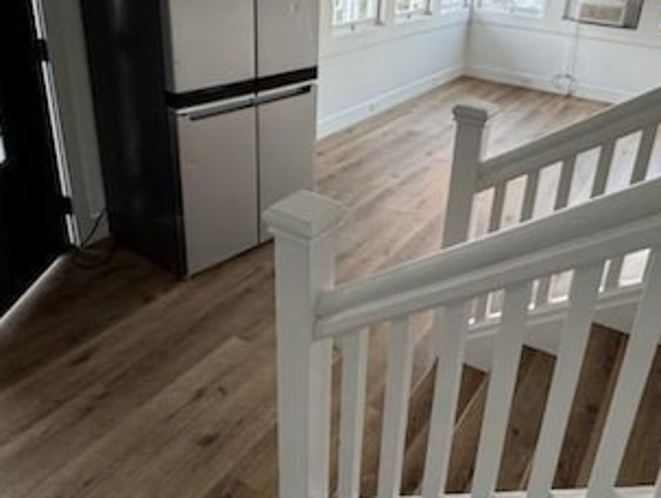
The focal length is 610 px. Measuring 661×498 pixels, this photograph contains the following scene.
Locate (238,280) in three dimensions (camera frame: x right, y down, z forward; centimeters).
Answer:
(-42, 13, 296)

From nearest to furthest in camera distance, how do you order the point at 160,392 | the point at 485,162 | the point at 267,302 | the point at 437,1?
the point at 485,162 → the point at 160,392 → the point at 267,302 → the point at 437,1

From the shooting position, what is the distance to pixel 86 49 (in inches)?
111

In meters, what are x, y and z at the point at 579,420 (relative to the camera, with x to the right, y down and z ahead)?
(0.72, 0.48, 1.74)

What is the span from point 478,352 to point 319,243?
1.16 metres

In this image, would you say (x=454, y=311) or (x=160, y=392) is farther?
(x=160, y=392)

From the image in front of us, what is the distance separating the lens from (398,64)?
544 centimetres

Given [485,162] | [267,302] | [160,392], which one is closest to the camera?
[485,162]

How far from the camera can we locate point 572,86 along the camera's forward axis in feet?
20.2

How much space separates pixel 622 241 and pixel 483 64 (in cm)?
633

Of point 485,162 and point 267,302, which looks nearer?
point 485,162

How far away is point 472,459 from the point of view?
5.87 feet

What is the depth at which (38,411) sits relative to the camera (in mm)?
2224

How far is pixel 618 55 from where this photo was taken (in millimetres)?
5804

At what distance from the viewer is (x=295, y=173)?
10.8 ft

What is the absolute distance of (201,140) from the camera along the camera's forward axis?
2709 millimetres

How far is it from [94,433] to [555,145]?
1736mm

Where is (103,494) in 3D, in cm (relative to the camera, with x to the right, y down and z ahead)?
(-66, 71, 194)

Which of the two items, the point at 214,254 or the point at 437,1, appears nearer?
the point at 214,254

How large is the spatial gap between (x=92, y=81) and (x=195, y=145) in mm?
646

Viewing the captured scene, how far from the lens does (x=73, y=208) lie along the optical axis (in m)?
3.01

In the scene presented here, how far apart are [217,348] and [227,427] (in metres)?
0.43

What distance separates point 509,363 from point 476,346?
1.04m
